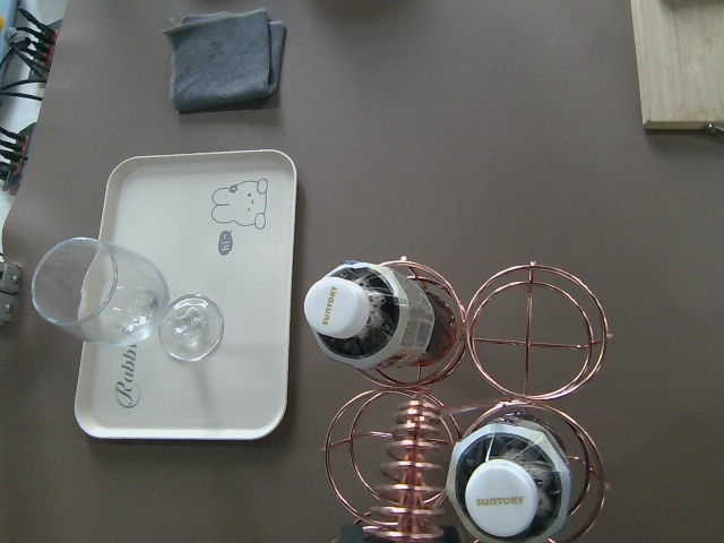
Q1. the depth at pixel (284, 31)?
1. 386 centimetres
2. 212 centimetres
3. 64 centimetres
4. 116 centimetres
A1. 3. 64 centimetres

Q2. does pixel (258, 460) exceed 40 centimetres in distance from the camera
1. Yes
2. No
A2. 1. Yes

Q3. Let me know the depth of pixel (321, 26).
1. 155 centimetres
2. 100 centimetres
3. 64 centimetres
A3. 3. 64 centimetres

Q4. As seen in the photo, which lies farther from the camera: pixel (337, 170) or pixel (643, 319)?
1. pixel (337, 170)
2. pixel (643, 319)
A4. 1. pixel (337, 170)

